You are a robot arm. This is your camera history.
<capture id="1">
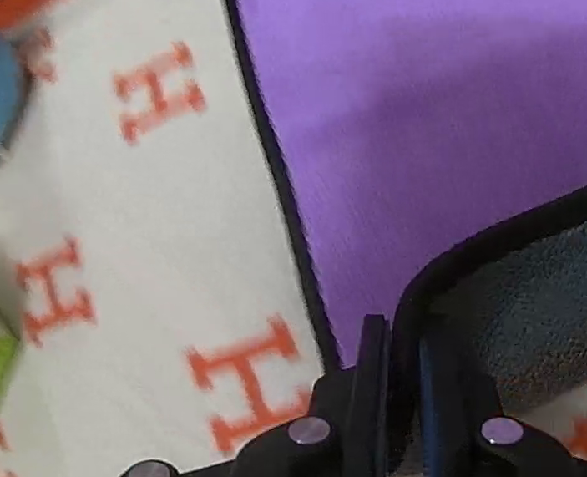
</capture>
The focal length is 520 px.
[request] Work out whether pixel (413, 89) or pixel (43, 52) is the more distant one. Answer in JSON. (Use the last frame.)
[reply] {"value": "pixel (43, 52)"}
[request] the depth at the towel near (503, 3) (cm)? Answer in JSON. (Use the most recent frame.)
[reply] {"value_cm": 19.7}
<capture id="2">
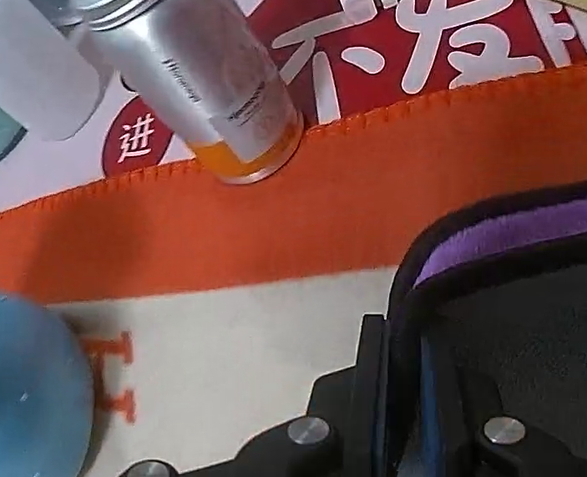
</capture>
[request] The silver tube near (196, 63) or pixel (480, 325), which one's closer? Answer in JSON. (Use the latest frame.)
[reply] {"value": "pixel (480, 325)"}
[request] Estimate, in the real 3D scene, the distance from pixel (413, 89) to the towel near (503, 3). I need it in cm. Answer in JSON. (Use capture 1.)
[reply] {"value_cm": 6.1}
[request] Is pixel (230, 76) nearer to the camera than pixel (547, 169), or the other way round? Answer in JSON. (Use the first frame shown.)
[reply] {"value": "pixel (547, 169)"}
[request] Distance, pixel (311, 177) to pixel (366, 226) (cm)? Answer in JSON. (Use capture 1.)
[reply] {"value_cm": 3.1}
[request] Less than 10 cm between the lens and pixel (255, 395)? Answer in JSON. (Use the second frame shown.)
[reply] {"value": false}
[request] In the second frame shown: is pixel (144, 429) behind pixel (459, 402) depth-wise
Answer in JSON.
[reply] {"value": true}
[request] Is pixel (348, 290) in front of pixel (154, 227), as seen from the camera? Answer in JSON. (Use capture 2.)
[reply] {"value": true}
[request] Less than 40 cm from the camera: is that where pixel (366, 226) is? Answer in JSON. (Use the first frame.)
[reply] {"value": true}
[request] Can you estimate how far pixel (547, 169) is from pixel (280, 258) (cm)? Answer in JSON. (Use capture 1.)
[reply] {"value_cm": 11.0}
